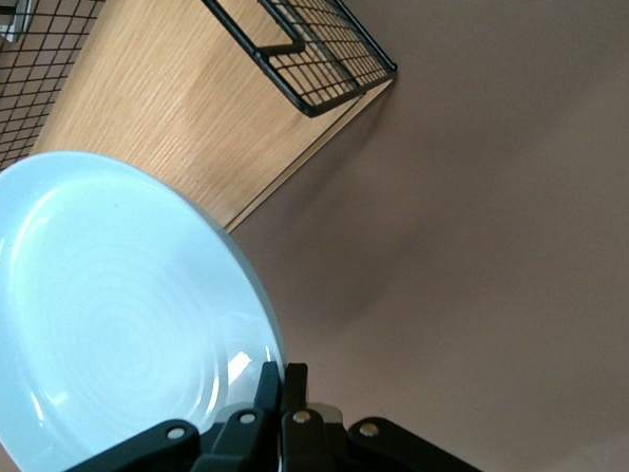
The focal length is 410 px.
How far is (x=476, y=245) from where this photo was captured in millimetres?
409

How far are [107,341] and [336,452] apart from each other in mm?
139

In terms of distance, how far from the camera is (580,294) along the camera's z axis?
0.396 metres

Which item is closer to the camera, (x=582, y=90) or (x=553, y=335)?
(x=582, y=90)

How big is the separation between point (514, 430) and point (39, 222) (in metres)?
0.527

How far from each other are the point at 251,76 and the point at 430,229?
9.83 inches

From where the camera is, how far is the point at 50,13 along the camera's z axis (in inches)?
17.40

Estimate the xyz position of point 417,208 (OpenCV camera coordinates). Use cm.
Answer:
(10.3, -2.8, 41.2)

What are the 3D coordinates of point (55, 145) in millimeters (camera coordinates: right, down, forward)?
(-203, -71, 315)

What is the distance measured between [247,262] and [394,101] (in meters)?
0.277

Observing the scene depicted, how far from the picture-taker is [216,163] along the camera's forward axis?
10.83 inches

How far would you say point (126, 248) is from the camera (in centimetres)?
17.6

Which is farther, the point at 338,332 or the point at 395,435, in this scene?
the point at 338,332

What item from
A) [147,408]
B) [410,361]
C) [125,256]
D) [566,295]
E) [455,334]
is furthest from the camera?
[410,361]

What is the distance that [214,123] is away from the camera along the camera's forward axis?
0.863ft

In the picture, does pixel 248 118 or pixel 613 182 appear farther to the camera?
pixel 613 182

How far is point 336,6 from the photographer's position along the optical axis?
0.336 metres

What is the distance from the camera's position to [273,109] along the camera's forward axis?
0.810ft

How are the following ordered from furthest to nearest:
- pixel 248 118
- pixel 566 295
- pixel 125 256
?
pixel 566 295 → pixel 248 118 → pixel 125 256

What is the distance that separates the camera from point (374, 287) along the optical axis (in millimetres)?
465

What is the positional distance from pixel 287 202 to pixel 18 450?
12.27 inches

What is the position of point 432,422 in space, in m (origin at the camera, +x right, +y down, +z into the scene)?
(0.149, 0.236, 0.515)

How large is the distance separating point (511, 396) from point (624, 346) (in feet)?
0.417
